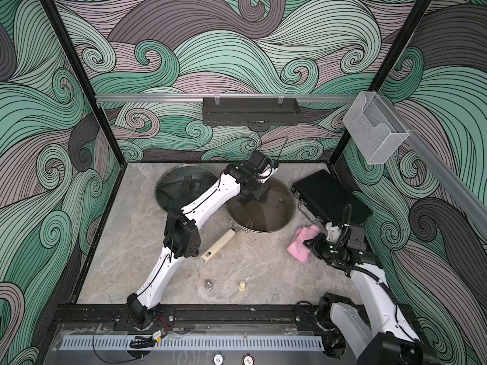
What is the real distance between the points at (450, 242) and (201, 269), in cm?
79.0
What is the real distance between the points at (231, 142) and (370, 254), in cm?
79.8
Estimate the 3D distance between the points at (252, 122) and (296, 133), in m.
0.336
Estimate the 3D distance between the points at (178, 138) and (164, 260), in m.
0.710
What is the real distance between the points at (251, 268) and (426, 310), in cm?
57.1
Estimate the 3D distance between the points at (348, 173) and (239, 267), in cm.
74.9
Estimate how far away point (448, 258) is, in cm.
65.3
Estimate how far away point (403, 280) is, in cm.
80.8
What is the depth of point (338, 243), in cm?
64.6
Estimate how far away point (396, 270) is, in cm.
84.0
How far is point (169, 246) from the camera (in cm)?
61.9
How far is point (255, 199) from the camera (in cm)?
80.3
